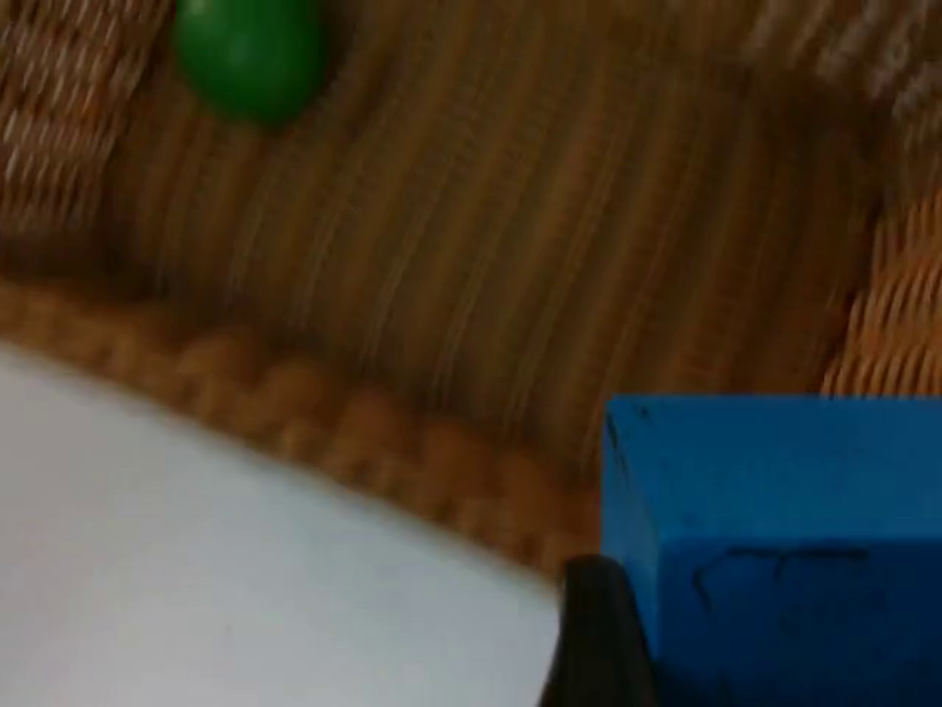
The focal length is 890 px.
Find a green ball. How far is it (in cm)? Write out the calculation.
Location: (253, 55)
Endpoints: (178, 63), (326, 63)
Size in pixels = 326 − 178 = 148 px
Physical size ≈ 4.2 cm
Distance = focal length × physical size / size in pixels = 890 × 4.2 / 148 = 25.3 cm
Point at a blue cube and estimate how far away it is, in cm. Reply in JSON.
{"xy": [773, 523], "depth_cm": 9.3}
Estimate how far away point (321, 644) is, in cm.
29.1
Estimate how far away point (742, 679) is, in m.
0.09
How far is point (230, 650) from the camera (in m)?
0.29
